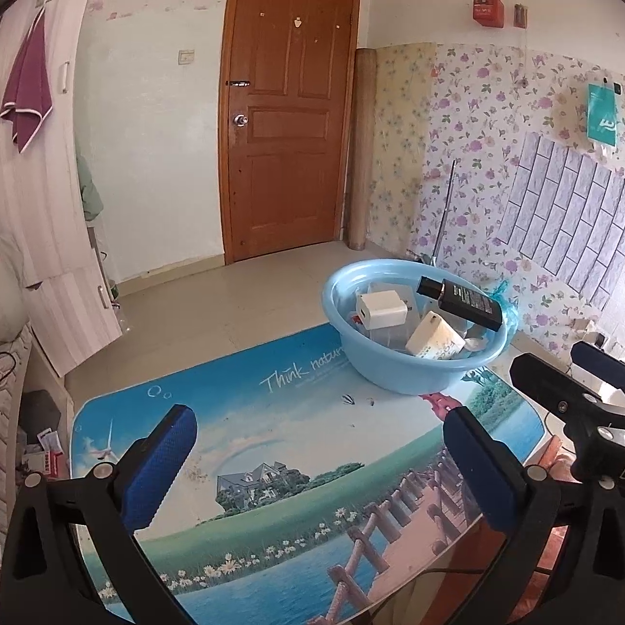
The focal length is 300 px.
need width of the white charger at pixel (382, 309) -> Something like 5.3 centimeters.
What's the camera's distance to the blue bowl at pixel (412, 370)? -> It's roughly 29.7 centimeters from the lens.
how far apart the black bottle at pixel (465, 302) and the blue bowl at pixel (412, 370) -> About 11.7 centimeters apart.
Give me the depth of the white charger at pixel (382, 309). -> 30.3 centimeters.
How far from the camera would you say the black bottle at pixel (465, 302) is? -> The camera is 33.3 centimeters from the black bottle at pixel (465, 302).
